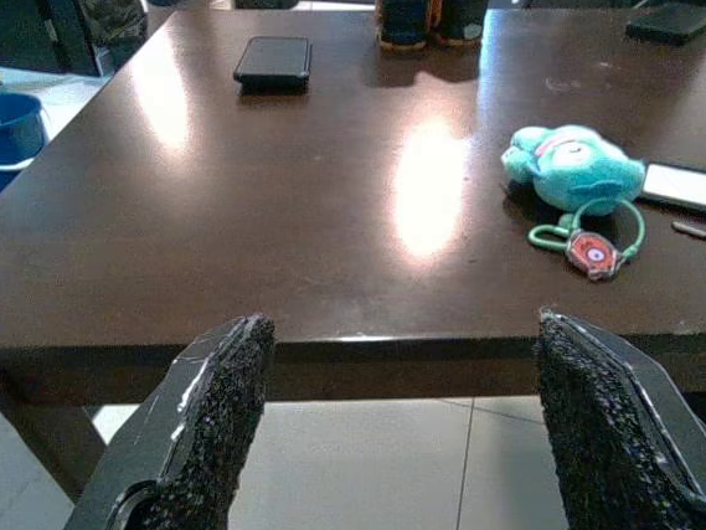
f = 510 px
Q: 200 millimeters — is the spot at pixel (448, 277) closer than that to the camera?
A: Nope.
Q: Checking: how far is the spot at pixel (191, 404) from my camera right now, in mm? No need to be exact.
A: From the lens, the spot at pixel (191, 404) is about 77 millimeters away.
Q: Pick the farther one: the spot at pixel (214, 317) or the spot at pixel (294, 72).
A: When the spot at pixel (214, 317) and the spot at pixel (294, 72) are compared by camera distance, the farther is the spot at pixel (294, 72).
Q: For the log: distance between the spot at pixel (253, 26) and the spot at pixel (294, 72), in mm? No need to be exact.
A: Measured in 3D, the distance from the spot at pixel (253, 26) to the spot at pixel (294, 72) is 287 millimeters.
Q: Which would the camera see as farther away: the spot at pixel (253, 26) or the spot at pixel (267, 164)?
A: Between the spot at pixel (267, 164) and the spot at pixel (253, 26), the one that lies farther from the camera is the spot at pixel (253, 26).
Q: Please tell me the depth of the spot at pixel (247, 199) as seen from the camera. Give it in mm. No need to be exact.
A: From the viewpoint of this photo, the spot at pixel (247, 199) is 369 millimeters away.
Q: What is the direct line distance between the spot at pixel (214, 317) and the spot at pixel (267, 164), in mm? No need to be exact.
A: The actual distance between the spot at pixel (214, 317) and the spot at pixel (267, 164) is close to 177 millimeters.
